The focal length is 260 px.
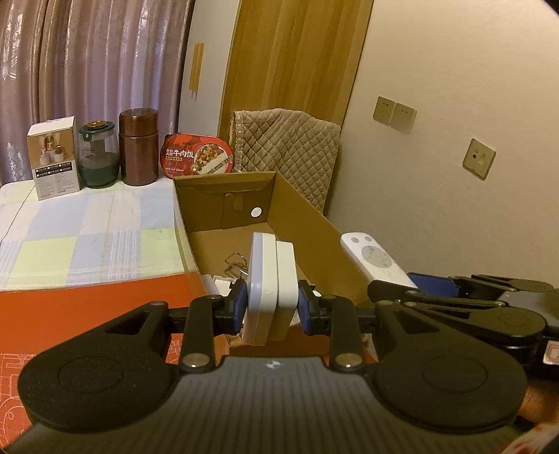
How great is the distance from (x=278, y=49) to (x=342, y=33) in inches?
10.58

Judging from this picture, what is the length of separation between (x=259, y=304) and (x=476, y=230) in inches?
29.04

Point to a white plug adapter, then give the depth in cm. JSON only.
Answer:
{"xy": [269, 283], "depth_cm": 13.5}

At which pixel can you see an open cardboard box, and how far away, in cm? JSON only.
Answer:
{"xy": [307, 217], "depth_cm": 45.4}

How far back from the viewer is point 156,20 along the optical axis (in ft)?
3.307

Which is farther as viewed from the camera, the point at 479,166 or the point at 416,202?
the point at 416,202

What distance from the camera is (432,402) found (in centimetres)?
3.9

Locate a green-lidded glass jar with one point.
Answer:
(96, 155)

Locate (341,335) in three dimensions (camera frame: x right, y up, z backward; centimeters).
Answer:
(2.1, -3.5, -7.3)

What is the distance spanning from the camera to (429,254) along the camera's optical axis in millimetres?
729

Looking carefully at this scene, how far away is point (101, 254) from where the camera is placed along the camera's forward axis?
0.418 metres

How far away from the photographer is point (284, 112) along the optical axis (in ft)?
2.611

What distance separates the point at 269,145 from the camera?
818mm

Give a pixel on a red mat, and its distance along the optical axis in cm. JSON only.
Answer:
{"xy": [87, 307], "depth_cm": 32.2}

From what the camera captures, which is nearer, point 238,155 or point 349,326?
point 349,326

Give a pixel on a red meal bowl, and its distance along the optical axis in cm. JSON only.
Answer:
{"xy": [197, 154], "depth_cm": 67.0}

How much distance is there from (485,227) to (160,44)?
5.586ft

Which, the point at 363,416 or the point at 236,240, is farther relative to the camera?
the point at 236,240

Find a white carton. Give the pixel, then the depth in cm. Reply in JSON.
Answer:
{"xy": [56, 157], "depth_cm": 46.7}

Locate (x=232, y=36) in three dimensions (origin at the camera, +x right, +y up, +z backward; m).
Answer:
(-0.120, 0.547, -0.622)

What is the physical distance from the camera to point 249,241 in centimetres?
53.9

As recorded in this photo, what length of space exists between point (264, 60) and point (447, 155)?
0.626m

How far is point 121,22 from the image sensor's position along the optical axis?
918 mm
